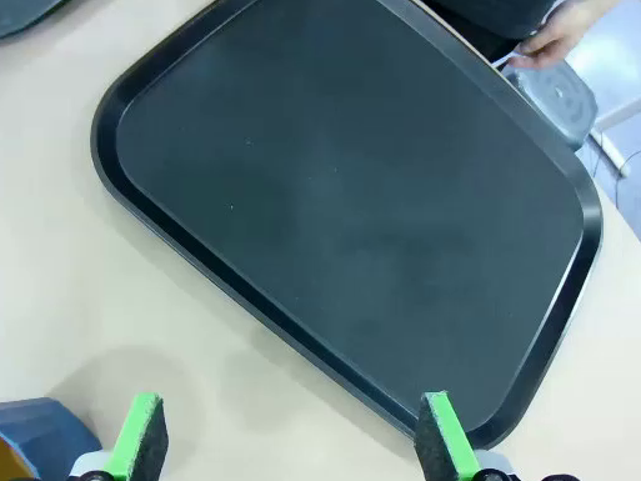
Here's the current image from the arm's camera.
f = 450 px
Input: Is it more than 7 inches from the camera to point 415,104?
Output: Yep
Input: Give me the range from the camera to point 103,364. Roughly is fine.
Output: 9 inches
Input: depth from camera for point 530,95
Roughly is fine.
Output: 39 inches
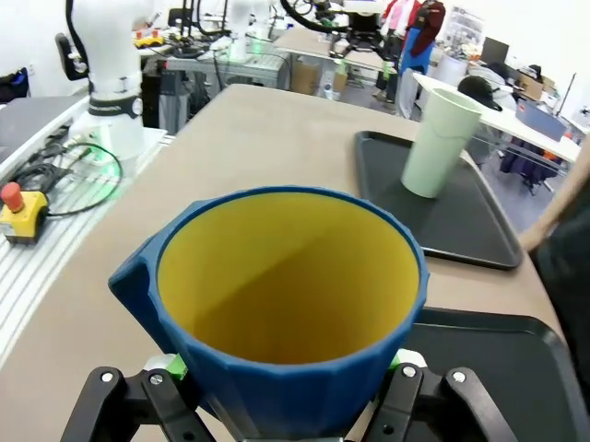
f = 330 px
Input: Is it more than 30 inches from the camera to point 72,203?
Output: Nope
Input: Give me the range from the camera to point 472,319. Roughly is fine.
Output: 12 inches
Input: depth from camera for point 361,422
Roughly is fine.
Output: 9 inches
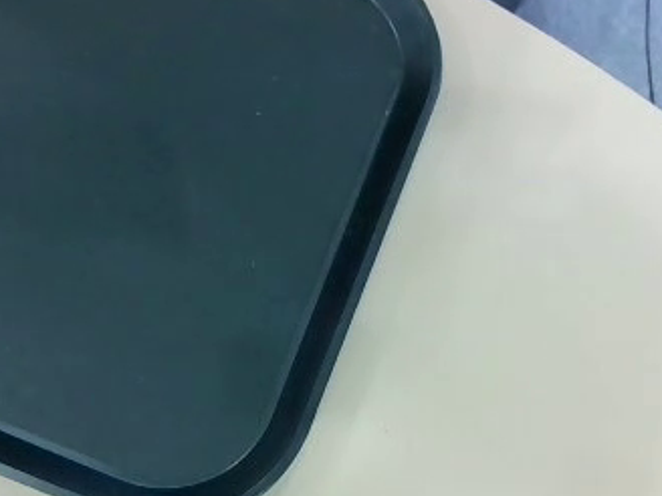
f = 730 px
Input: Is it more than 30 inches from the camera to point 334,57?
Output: Nope
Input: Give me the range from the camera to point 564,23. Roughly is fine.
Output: 55 inches
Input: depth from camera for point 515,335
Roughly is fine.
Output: 13 inches
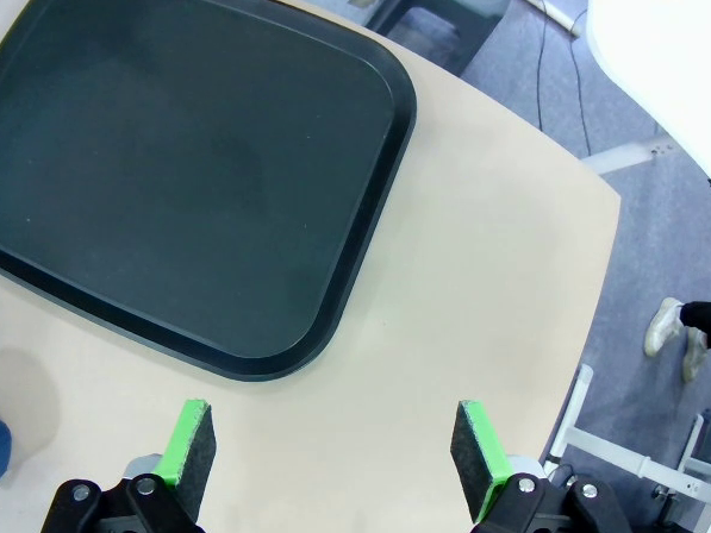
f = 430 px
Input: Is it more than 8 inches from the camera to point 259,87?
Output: Yep
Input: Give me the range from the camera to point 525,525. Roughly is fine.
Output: 3 inches
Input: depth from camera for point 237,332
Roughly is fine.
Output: 11 inches
